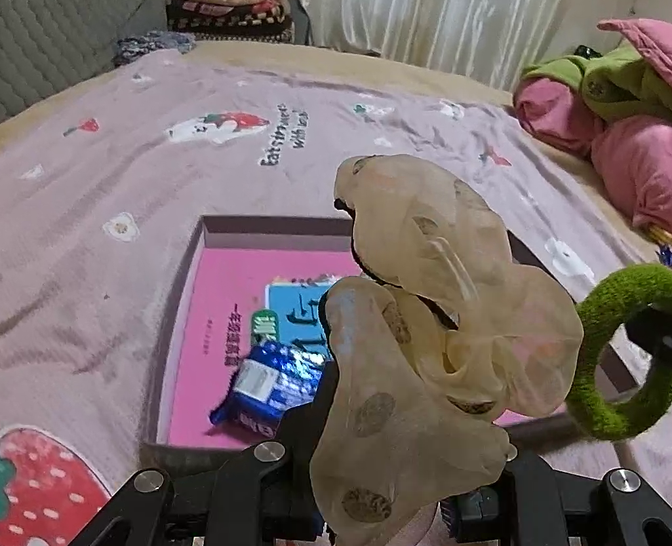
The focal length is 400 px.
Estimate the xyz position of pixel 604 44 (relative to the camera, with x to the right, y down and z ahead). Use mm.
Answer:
(2131, -1906, 2392)

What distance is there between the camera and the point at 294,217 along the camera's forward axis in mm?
358

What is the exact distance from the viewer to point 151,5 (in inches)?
48.80

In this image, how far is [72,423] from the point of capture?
18.9 cm

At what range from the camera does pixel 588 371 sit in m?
0.13

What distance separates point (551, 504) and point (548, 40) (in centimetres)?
336.2

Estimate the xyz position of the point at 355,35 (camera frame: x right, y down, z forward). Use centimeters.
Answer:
(8.6, -158.7, 237.6)

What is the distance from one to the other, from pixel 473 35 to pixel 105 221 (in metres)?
2.90

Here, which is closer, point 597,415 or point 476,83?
point 597,415

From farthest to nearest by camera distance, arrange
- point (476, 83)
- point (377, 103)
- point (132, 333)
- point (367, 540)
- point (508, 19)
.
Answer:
point (508, 19) → point (476, 83) → point (377, 103) → point (132, 333) → point (367, 540)

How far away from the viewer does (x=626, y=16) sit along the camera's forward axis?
2.23 metres

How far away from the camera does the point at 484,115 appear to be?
34.64 inches

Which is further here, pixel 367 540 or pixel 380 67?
pixel 380 67

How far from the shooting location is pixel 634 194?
0.58m

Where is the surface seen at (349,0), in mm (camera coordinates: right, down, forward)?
(32, -1779, 2220)

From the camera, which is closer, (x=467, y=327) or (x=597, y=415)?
(x=467, y=327)

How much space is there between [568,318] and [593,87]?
1002mm

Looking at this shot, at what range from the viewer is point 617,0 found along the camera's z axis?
2.15 metres

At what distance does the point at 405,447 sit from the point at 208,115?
0.65 metres

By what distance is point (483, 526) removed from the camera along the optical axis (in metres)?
0.06

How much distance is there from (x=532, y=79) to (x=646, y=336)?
3.571 ft

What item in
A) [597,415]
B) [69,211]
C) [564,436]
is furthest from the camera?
[69,211]

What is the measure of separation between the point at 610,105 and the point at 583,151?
0.14m
